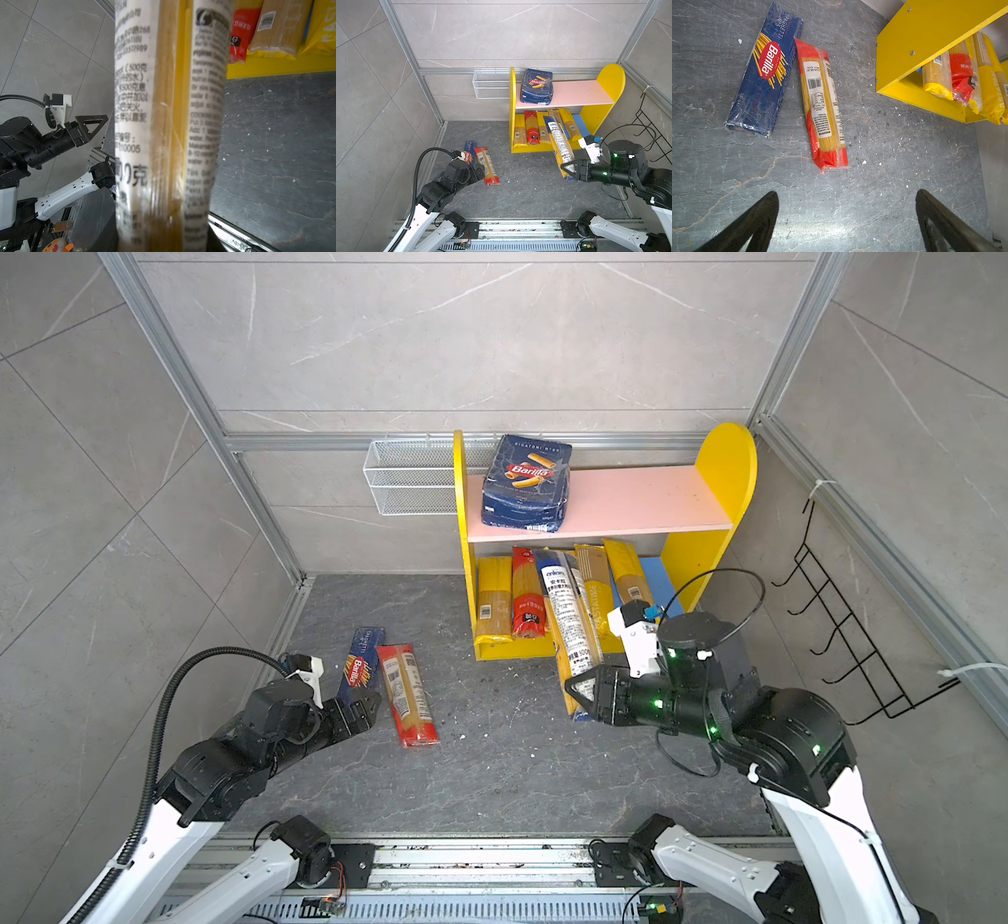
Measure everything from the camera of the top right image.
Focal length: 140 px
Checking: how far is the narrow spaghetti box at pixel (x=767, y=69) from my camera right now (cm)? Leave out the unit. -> 27.6
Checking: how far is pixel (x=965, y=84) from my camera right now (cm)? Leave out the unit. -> 29.7
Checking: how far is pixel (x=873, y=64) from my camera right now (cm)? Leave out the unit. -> 44.7
